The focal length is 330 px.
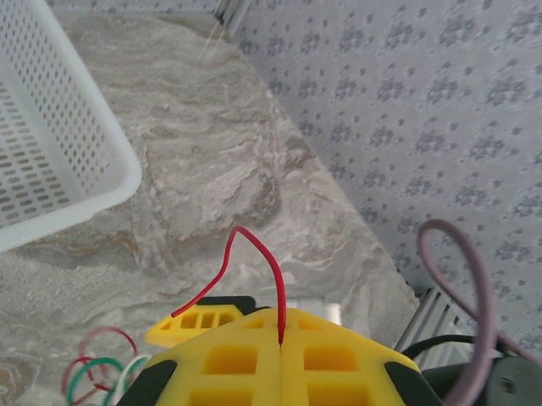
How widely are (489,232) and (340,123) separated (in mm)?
334

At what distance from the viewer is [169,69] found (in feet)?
1.789

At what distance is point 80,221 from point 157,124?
0.812 ft

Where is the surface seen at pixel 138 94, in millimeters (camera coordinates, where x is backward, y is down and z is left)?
(-489, -162, 202)

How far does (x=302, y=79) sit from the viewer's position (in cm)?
68.6

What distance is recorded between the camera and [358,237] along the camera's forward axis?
24.12 inches

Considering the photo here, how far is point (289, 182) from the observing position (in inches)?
22.79

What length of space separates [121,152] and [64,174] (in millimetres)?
107

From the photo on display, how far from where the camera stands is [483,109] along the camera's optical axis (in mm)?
507

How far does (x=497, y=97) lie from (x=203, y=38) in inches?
20.17

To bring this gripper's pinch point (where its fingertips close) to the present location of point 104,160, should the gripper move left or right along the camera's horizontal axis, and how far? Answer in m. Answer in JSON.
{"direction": "left", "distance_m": 0.174}

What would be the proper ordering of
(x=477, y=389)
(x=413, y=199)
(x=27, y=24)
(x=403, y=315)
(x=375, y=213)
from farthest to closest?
(x=375, y=213)
(x=413, y=199)
(x=403, y=315)
(x=27, y=24)
(x=477, y=389)

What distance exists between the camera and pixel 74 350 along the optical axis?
1.035ft

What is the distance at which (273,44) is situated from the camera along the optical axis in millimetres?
699

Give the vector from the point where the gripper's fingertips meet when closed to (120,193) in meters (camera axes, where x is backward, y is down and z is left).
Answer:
(-0.206, -0.044, 0.141)

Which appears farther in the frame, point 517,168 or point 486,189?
point 486,189

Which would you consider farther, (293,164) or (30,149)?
(293,164)

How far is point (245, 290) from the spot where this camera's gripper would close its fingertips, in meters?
0.360

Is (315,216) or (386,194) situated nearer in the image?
(315,216)

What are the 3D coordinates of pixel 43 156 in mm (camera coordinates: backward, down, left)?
(-372, -53, 262)

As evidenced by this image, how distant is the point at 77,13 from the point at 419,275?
764 millimetres

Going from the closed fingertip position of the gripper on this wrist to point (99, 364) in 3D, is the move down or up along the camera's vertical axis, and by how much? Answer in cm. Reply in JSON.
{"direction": "down", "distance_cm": 12.3}

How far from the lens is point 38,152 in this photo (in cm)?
37.1

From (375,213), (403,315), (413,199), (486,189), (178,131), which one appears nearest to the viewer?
(178,131)

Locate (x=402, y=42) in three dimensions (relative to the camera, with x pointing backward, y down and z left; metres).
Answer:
(-0.542, -0.265, -0.210)

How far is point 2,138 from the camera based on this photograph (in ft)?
1.170

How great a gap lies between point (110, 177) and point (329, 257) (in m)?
0.354
